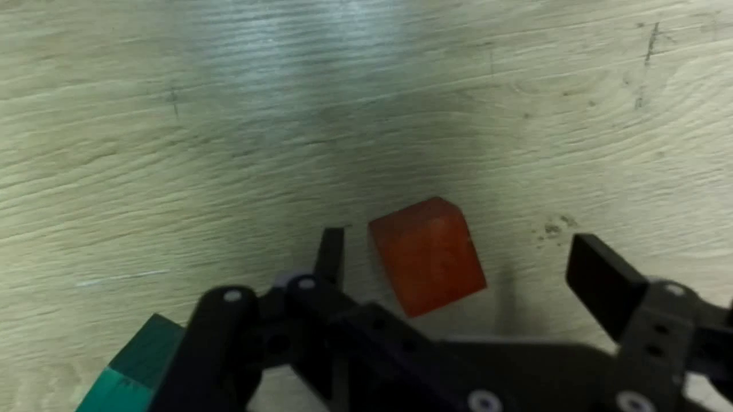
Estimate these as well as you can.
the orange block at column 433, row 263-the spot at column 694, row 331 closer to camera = spot at column 694, row 331
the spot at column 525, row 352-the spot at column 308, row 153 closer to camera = spot at column 525, row 352
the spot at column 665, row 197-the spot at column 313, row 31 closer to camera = spot at column 313, row 31
